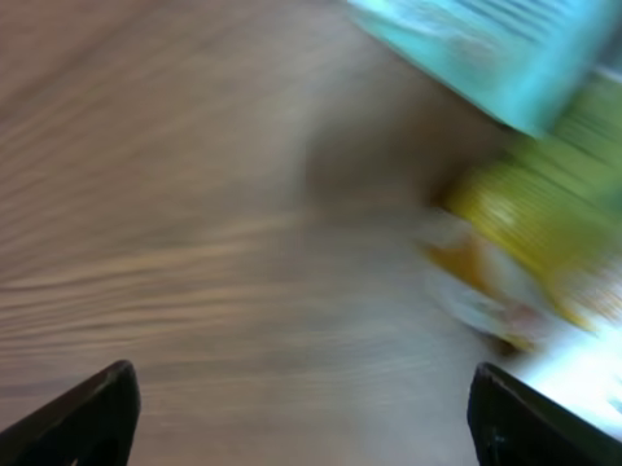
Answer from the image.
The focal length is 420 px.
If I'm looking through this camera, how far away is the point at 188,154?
roughly 0.200 meters
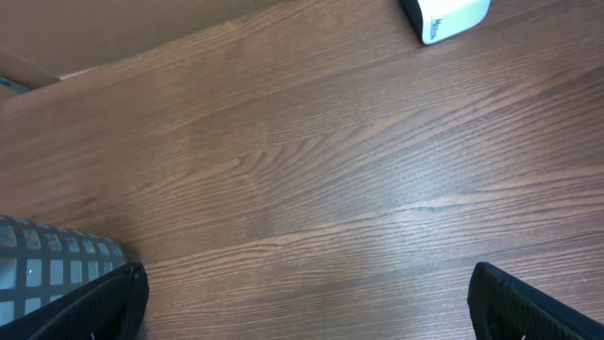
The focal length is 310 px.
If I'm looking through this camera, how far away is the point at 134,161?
roughly 0.494 meters
